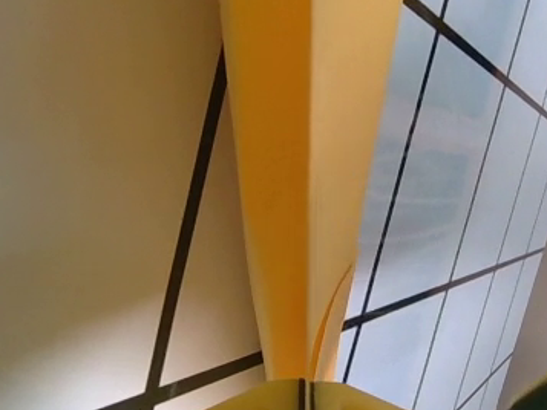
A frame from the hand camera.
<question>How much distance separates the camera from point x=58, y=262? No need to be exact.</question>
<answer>9 cm</answer>
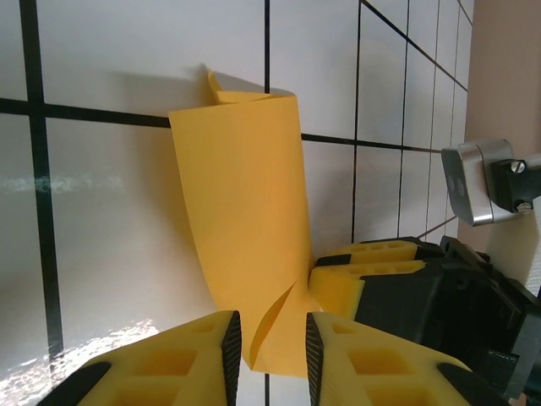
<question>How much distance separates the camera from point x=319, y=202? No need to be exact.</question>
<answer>21 cm</answer>
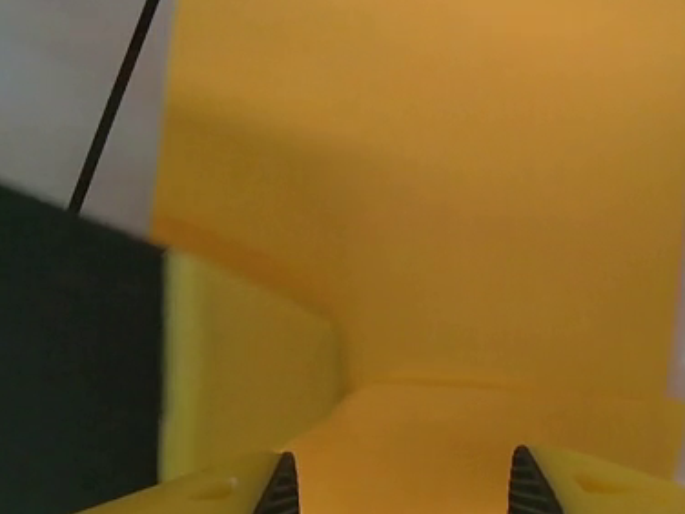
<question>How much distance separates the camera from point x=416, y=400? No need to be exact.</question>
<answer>16 cm</answer>
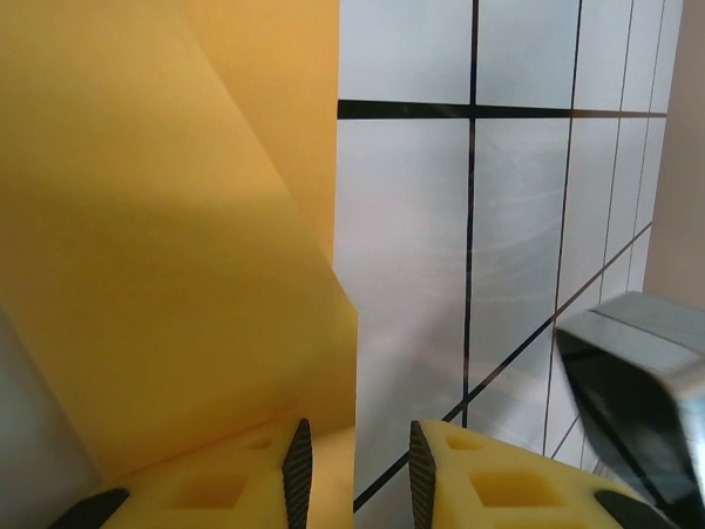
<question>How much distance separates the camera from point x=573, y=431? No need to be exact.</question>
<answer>31 cm</answer>
